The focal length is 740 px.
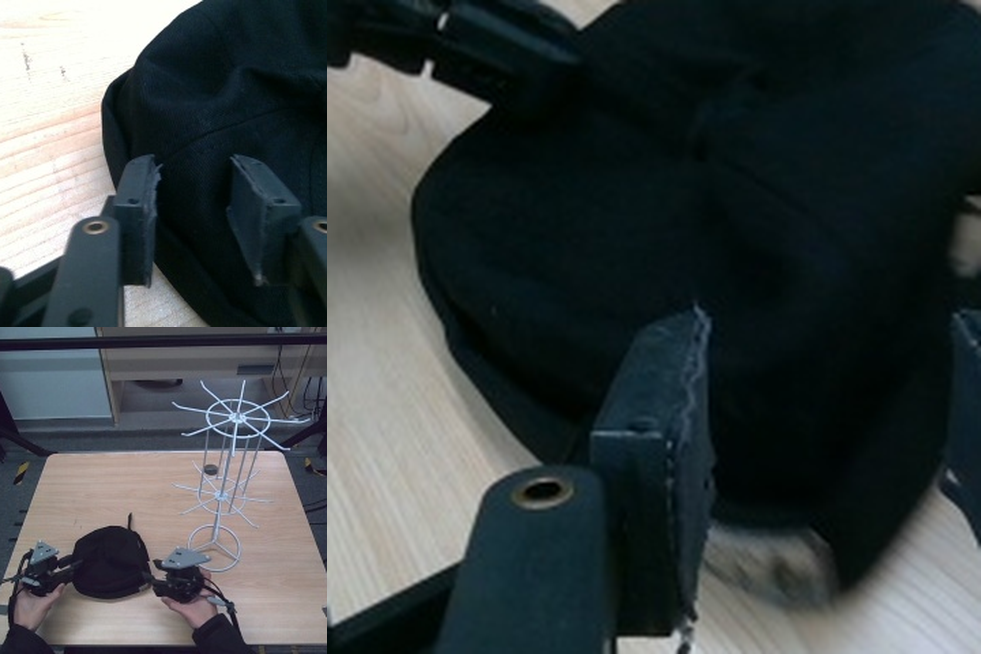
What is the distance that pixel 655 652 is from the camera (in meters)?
0.161

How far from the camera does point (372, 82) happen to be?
1.219ft

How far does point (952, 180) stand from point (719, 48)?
0.096 meters

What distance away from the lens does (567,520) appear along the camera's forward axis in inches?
2.64

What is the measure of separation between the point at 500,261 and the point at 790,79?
107mm

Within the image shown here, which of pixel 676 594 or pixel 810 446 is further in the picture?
pixel 810 446

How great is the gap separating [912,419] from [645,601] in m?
0.117

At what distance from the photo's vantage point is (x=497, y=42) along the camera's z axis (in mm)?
226

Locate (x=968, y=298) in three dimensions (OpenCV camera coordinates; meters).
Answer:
(0.090, -0.008, 0.198)

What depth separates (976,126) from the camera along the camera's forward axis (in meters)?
0.187

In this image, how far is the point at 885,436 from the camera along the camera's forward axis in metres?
0.172

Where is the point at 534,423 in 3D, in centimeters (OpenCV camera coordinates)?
(-3.0, 2.5, 19.9)

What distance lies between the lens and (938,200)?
0.179m

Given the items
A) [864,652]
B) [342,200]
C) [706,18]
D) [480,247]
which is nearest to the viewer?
[864,652]

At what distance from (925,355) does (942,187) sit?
0.044 metres

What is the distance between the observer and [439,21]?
0.735ft

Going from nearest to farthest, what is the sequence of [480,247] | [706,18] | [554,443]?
[554,443], [480,247], [706,18]

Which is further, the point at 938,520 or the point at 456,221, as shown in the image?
the point at 456,221

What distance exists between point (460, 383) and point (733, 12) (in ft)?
0.486

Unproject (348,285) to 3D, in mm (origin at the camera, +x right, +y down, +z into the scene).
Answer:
(-102, -14, 268)

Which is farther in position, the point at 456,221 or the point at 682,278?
the point at 456,221

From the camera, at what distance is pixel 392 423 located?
221 millimetres
